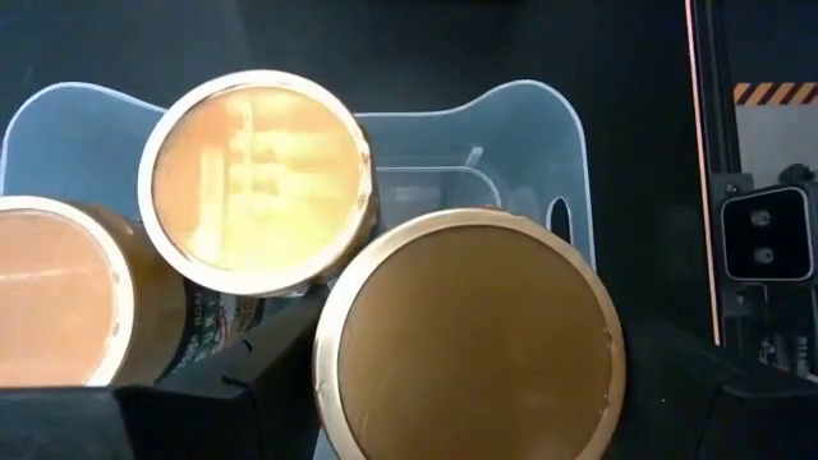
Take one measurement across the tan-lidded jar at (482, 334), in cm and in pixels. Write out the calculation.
True span ~ 5.7 cm
Edges: (317, 334), (621, 334)
Span in the image = 621 - 317 = 304 px
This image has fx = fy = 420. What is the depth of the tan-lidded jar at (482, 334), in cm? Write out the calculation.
Depth = focal length * true span / span in the image = 420 * 5.7 / 304 = 7.9 cm
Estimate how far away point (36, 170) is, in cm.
13.8
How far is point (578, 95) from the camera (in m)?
0.23
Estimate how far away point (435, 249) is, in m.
0.08
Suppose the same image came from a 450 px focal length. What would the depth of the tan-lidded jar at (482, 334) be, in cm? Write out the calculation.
Depth = focal length * true span / span in the image = 450 * 5.7 / 304 = 8.4 cm
